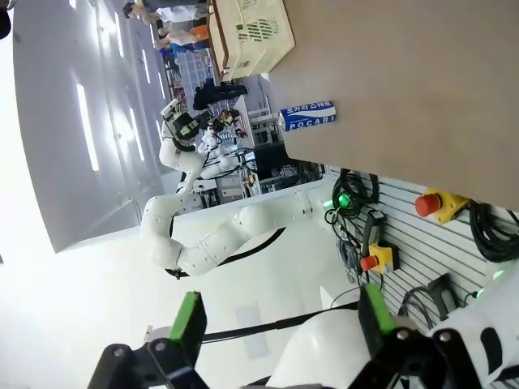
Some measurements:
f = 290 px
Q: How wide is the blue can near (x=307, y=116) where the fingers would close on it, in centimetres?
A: 5 centimetres.
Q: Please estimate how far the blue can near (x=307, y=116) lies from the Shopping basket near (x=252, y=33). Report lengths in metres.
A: 0.32 metres.
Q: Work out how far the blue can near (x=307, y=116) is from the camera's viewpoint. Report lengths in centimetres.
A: 64 centimetres.
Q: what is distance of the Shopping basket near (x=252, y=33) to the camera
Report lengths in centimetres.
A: 73 centimetres.
